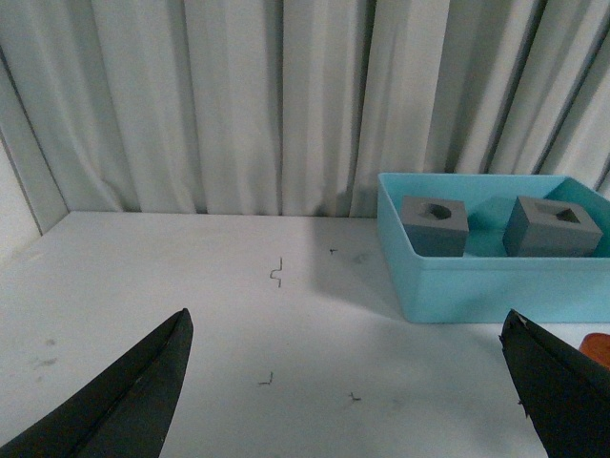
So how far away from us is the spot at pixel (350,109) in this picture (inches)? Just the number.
22.2
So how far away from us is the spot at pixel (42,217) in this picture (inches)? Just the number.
24.4
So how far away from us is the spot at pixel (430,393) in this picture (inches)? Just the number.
14.9
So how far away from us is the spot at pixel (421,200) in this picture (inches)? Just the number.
21.5
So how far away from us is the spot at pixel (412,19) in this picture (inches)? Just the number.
18.8
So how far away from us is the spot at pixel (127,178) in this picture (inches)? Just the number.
25.7
